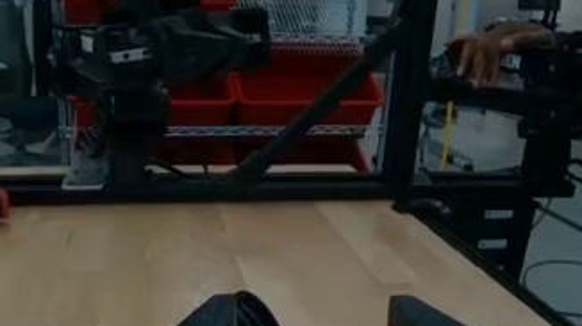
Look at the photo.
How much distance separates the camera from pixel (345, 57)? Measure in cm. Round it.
roughly 222 cm
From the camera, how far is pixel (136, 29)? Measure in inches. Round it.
roughly 22 in
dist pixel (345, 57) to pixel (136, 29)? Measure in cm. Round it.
roughly 172 cm
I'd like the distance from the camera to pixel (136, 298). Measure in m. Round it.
roughly 0.49 m
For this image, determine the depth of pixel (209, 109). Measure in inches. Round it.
roughly 79 in
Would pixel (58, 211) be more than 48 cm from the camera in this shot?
yes
